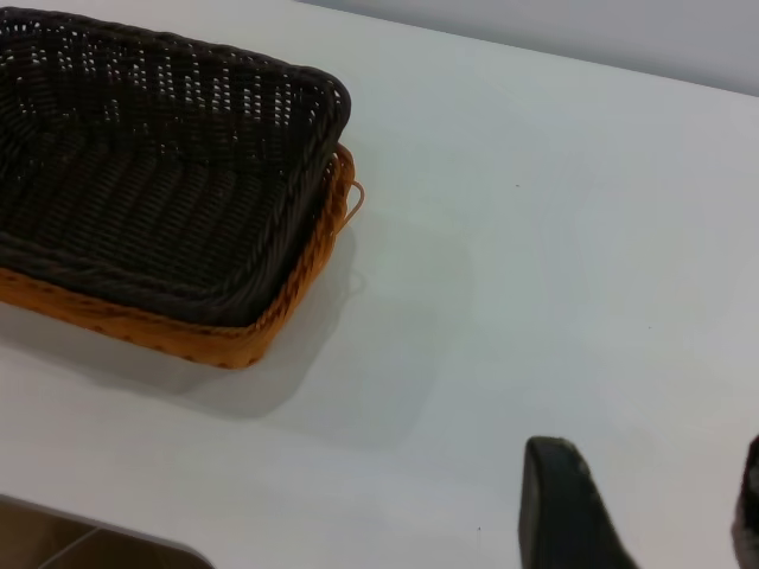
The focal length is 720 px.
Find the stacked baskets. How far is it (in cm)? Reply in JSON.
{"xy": [141, 178], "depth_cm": 61.9}
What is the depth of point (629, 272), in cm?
59.8
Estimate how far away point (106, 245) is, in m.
0.579
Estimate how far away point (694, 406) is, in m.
0.531
